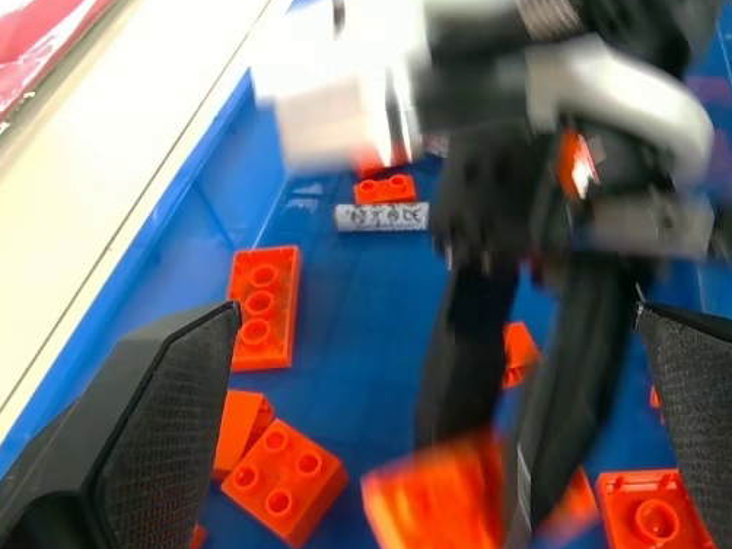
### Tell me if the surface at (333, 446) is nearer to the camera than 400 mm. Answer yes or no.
Yes.

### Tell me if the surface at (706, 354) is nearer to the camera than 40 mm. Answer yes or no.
No.

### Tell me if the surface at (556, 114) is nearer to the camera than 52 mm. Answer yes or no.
No.

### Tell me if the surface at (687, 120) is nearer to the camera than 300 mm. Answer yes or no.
Yes.

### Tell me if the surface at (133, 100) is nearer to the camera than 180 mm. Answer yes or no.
No.

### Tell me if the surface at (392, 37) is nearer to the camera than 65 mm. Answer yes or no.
No.

